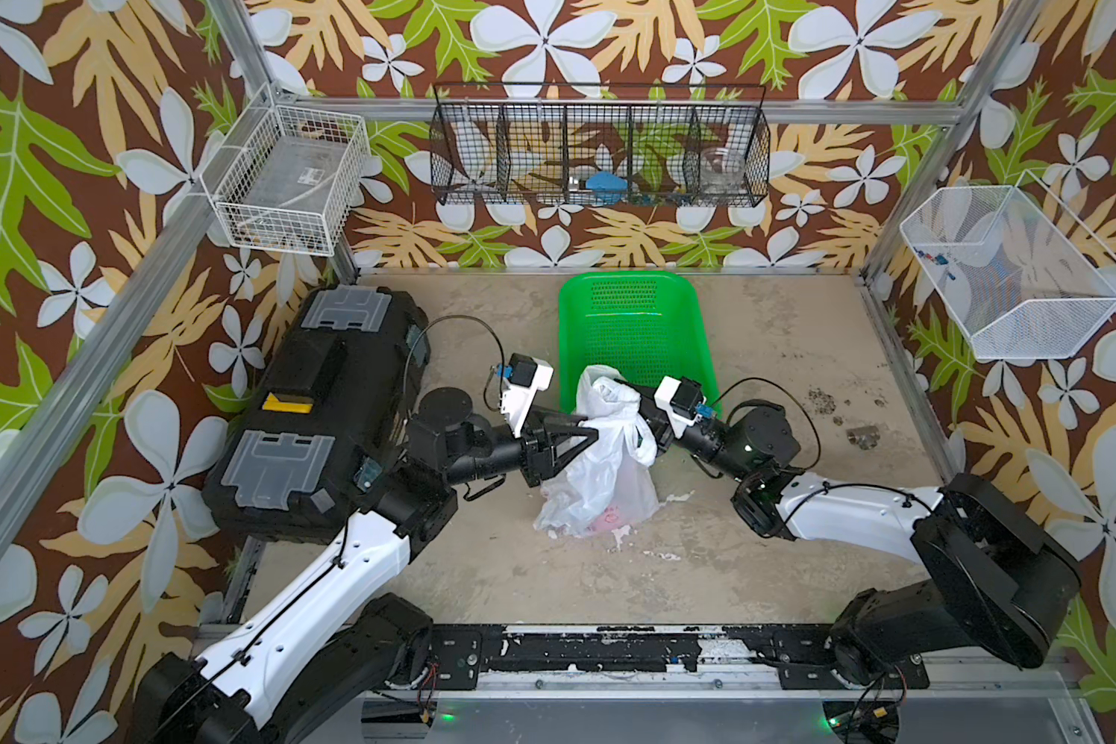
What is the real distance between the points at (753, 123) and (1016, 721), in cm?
94.4
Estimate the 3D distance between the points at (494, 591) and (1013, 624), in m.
0.632
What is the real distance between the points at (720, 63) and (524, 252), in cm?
55.6
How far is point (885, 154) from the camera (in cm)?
104.4
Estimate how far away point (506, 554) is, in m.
0.857
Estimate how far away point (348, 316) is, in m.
0.920
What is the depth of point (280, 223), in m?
0.782
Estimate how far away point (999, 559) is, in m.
0.471
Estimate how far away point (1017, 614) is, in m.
0.430
